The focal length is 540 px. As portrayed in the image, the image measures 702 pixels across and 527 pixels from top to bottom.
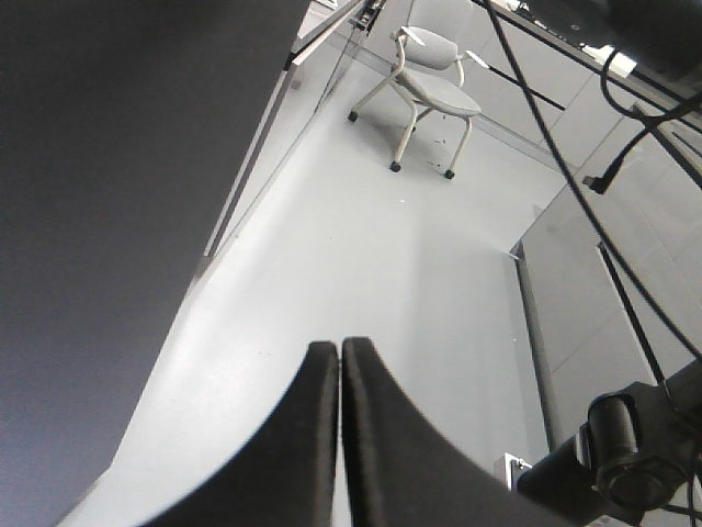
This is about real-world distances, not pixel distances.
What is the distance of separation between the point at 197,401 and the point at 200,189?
842mm

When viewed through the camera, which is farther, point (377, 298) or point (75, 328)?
point (377, 298)

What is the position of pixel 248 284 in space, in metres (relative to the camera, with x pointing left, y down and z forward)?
(0.287, 0.148, 1.716)

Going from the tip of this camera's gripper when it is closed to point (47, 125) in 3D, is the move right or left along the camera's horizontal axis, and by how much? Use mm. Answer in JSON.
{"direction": "left", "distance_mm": 181}

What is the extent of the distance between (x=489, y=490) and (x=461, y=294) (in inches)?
88.73

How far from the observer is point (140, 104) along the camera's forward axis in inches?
16.58

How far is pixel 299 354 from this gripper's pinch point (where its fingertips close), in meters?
1.545

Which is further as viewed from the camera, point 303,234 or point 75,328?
point 303,234

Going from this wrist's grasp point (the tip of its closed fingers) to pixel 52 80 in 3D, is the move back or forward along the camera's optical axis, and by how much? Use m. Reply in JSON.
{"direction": "forward", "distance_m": 0.194}

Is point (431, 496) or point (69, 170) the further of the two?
point (69, 170)

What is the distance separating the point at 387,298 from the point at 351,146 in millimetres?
1112

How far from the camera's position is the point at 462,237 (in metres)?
2.614

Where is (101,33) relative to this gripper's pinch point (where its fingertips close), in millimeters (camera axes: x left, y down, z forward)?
(143, -153, 208)

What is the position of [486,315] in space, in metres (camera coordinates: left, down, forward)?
(-0.604, 0.317, 2.217)

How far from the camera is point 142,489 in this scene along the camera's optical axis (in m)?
1.092

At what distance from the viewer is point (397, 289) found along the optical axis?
2.095 meters

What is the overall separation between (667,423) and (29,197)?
53.5 cm

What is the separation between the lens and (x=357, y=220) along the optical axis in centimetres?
236.0

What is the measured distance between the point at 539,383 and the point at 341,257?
855 mm

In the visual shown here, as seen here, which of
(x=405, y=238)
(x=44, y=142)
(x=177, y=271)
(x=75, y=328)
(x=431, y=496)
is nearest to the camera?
(x=431, y=496)

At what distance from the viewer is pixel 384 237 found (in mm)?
2339

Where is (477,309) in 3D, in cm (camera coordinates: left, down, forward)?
(-56.9, 29.1, 222.3)

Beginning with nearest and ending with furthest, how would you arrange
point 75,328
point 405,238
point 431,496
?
point 431,496, point 75,328, point 405,238

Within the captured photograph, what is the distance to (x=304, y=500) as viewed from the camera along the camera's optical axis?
0.204 feet

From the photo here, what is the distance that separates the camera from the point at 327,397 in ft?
0.297

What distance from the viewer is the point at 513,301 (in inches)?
93.11
